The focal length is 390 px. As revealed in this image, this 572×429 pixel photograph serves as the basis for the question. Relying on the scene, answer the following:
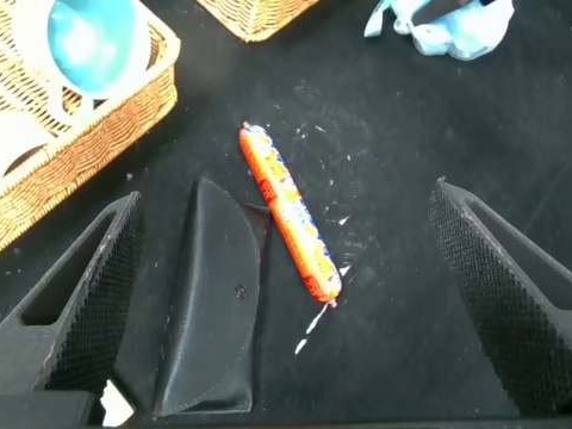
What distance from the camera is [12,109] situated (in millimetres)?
304

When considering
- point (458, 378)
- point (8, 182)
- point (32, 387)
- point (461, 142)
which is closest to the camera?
point (32, 387)

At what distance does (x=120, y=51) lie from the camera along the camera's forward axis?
274 millimetres

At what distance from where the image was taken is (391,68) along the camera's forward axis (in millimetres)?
435

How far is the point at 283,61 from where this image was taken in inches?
15.75

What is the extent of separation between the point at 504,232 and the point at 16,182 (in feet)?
0.877

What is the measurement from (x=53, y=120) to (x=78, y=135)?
7.9 cm

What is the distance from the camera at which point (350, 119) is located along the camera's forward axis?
0.396 m

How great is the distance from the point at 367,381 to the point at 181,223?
0.641 ft

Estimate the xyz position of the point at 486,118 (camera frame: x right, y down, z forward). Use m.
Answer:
(0.224, -0.107, 0.446)

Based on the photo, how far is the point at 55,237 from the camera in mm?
288

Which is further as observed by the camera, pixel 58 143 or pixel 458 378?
pixel 458 378

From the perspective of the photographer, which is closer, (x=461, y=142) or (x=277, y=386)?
(x=277, y=386)

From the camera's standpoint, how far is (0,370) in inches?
2.40

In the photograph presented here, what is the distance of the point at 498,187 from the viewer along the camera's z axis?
16.37 inches

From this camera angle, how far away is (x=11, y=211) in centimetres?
25.2

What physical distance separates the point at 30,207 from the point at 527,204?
1.518 ft

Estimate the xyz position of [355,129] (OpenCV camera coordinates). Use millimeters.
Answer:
(69, -86, 393)

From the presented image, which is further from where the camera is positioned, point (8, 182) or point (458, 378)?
point (458, 378)

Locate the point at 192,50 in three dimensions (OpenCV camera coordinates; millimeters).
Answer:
(-94, -165, 380)

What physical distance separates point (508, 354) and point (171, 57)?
291 mm

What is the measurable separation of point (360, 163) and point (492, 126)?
0.579 feet

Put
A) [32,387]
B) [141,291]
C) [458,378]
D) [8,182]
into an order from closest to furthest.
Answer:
1. [32,387]
2. [8,182]
3. [141,291]
4. [458,378]
